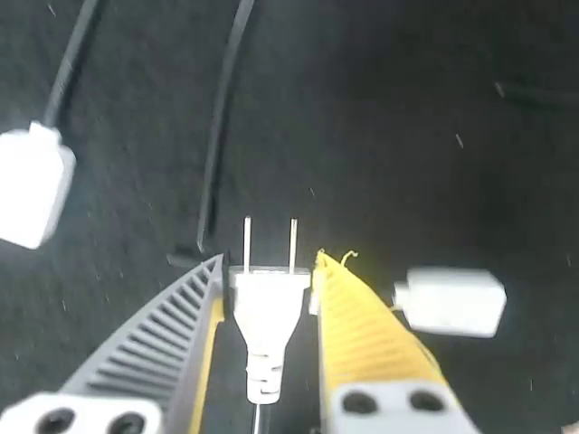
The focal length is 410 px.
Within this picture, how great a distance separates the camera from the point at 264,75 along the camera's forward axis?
195mm

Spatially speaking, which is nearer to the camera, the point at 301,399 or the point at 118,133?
the point at 118,133

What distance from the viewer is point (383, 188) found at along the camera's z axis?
8.48 inches

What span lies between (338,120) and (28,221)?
156 mm

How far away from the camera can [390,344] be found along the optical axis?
94mm

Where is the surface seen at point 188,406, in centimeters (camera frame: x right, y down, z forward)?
(-1.8, 3.9, 8.4)

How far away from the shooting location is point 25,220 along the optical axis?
0.195 metres

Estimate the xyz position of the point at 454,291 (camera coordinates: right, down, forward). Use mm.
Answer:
(90, 41, 212)

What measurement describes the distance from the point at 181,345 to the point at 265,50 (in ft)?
0.474

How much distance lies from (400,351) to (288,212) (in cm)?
13.2

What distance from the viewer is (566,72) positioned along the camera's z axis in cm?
19.8

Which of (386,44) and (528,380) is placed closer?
(386,44)

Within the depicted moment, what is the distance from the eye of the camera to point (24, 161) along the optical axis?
18.7 centimetres

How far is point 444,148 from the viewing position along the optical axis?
209 millimetres

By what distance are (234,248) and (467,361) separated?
0.161 metres

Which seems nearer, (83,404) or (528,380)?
(83,404)

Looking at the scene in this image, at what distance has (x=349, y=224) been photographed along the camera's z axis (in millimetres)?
222

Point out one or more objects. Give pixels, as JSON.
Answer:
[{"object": "white two-prong plug", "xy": [267, 312]}]
